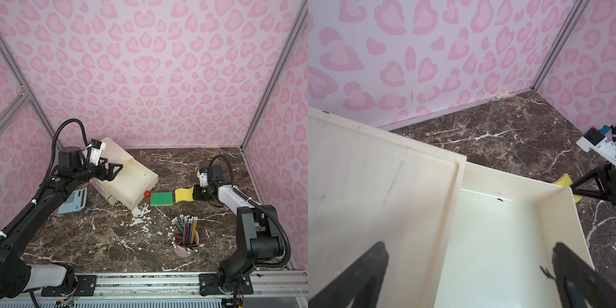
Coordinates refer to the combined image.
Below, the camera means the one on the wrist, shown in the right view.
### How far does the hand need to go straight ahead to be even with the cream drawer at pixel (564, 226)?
Something like 9.3 cm.

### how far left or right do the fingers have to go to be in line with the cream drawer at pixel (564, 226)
Looks like 12.1 cm right.

